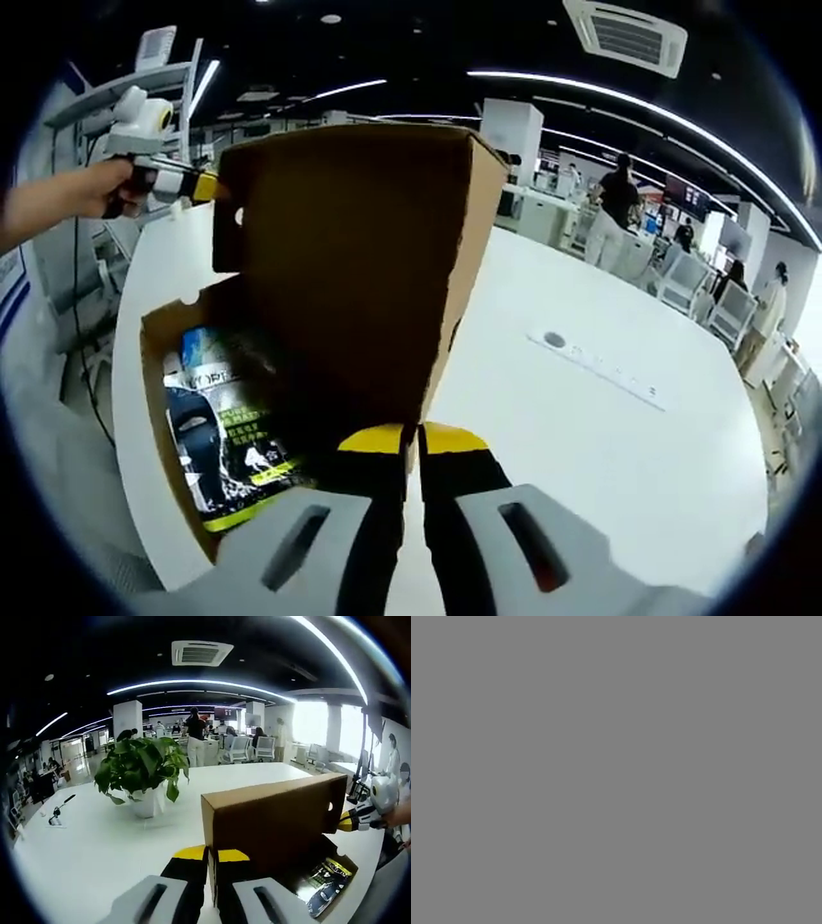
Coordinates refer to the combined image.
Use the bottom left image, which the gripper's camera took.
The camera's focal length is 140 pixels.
Q1. At what distance from the camera does the spot at pixel x=258, y=725 appear?
A. 1.6 m
B. 3.5 m
A1. B.

Q2. Estimate the camera's range to the spot at pixel x=254, y=692.
A. 7.3 m
B. 4.1 m
A2. B.

Q3. which one closer to camera, the spot at pixel x=221, y=767 or the spot at pixel x=136, y=878?
A. the spot at pixel x=221, y=767
B. the spot at pixel x=136, y=878
A3. B.

Q4. Seen from the camera, which is farther off, the spot at pixel x=249, y=738 or the spot at pixel x=279, y=711?
A. the spot at pixel x=249, y=738
B. the spot at pixel x=279, y=711
A4. B.

Q5. Can you tell how far the spot at pixel x=181, y=686 is from the camera?
A. 2.5 m
B. 3.7 m
C. 1.7 m
D. 1.2 m
A5. B.

